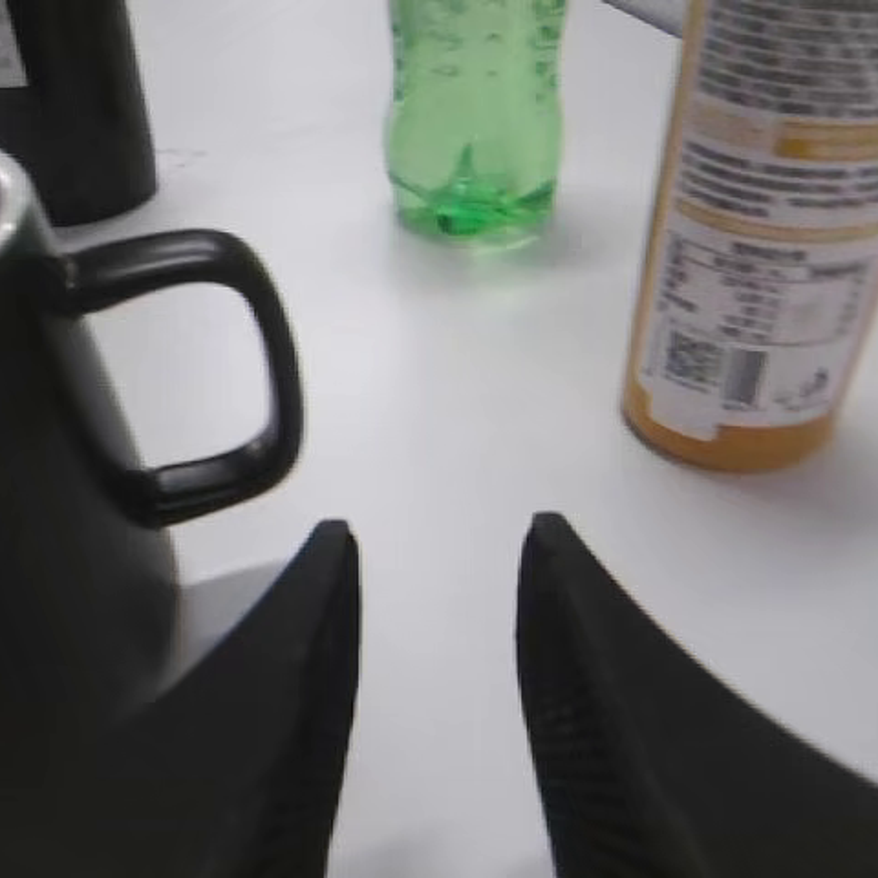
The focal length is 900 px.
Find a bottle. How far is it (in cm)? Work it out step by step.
Pixel: (474, 127)
Edge pixels: (390, 115), (560, 120)
Span in pixels = √((560 − 390)² + (120 − 115)²) = 170 px
Physical span ≈ 5.5 cm
Distance from the camera = focal length × physical span / span in pixels = 900 × 5.5 / 170 = 29.1 cm
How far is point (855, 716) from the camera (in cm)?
15.0
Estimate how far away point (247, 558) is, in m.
0.186
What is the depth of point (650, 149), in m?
0.347
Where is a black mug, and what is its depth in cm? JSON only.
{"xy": [19, 571], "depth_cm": 12.8}
